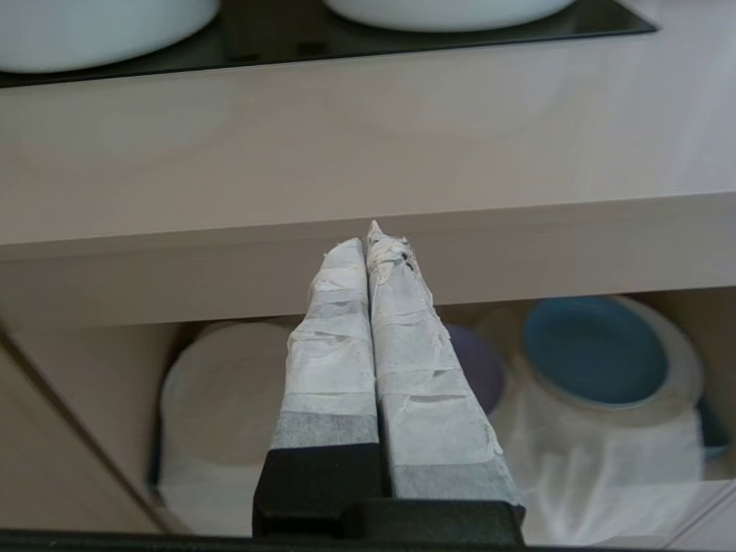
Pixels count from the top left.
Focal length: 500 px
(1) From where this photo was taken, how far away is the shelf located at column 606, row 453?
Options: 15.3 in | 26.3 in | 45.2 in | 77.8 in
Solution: 26.3 in
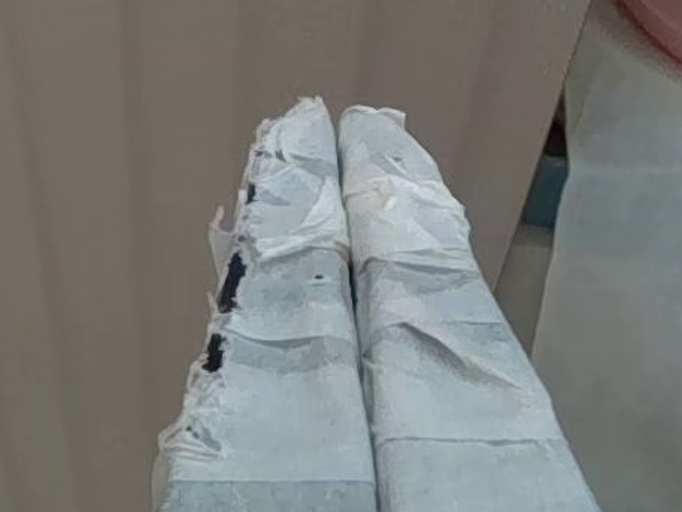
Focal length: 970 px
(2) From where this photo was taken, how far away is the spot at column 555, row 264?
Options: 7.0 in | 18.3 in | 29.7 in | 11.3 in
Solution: 18.3 in
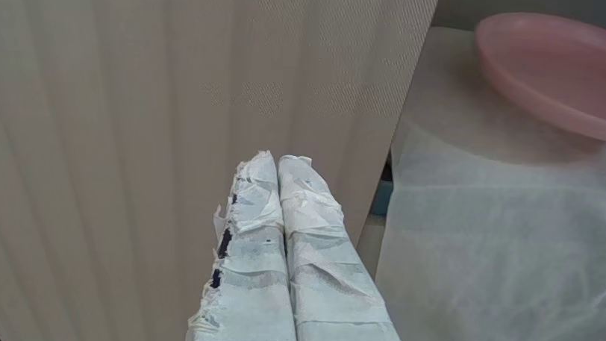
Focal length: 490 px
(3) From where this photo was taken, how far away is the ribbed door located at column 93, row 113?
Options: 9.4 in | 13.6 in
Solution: 13.6 in
